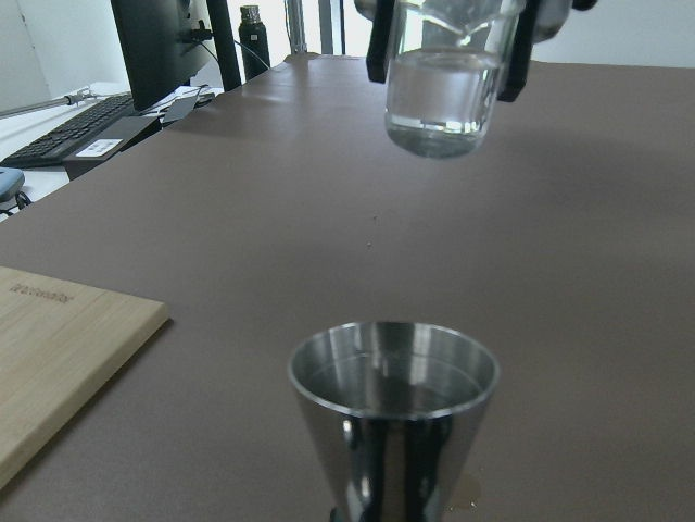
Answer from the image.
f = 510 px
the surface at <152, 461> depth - 0.33 m
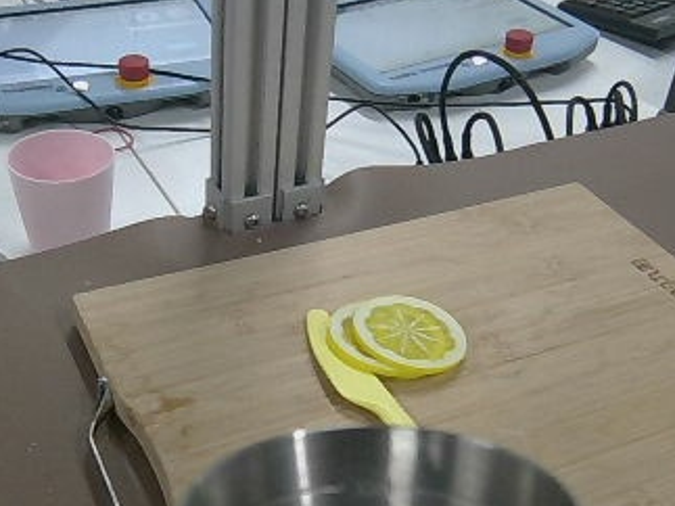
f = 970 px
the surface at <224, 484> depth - 0.19 m
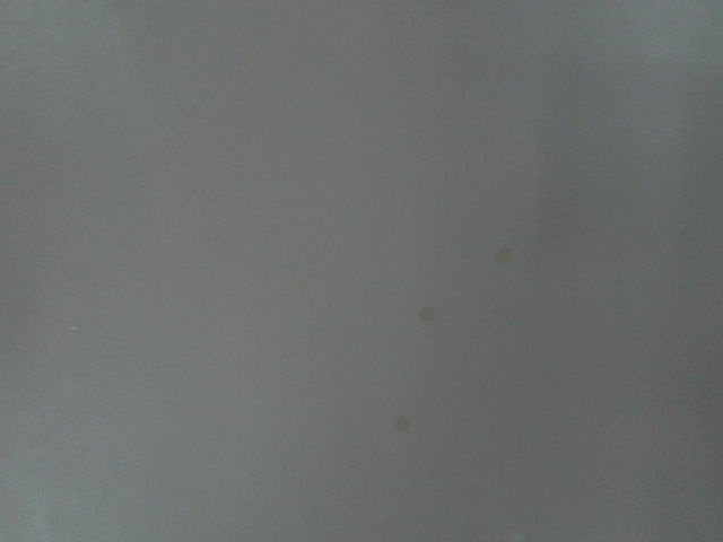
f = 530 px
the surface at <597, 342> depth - 0.37 m
